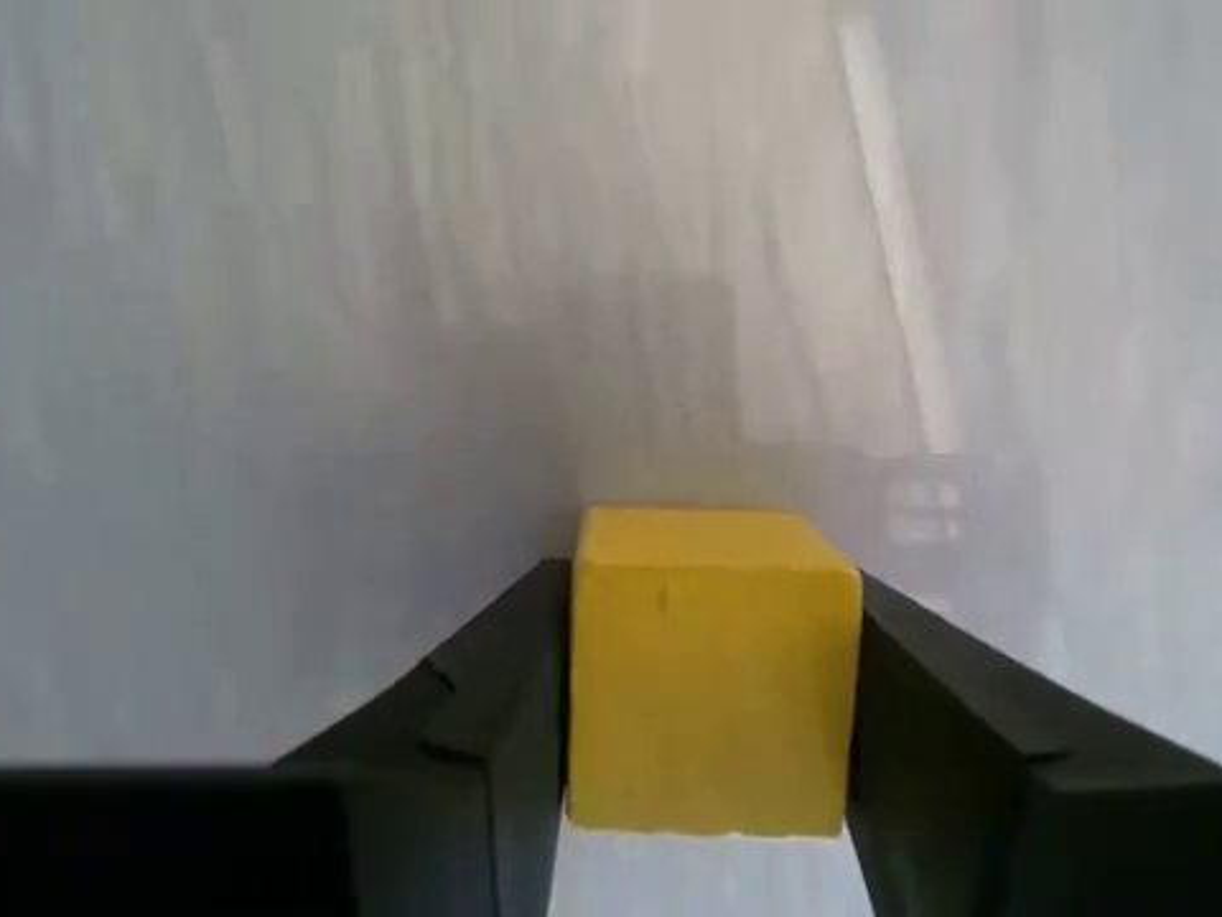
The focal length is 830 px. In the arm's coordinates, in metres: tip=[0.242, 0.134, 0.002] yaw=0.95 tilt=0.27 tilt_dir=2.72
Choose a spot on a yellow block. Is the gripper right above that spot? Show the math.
Yellow block: pixel (716, 594)
Going straight down, the gripper lands at: (692, 598)
Error right in the image ≈ 0.002 m
Error up in the image ≈ 0.006 m
Image right, in the arm's axes = (cos(yaw), sin(yaw)) = (cos(0.95), sin(0.95)) = (0.582, 0.813)
Image up, in the arm's axes = (-sin(yaw), cos(yaw)) = (-0.813, 0.582)
Move = error right * image right + error up * image up = 0.002 * (0.582, 0.813) + 0.006 * (-0.813, 0.582) = (-0.004, 0.005) m
Goal = tip + move = (0.242, 0.134) + (-0.004, 0.005) = (0.238, 0.139) m
Length of the move = sqrt((-0.004)^2 + 0.005^2) = 0.006 m
Lined up (within 0.02 m)? 0.006 < 0.02, so yes
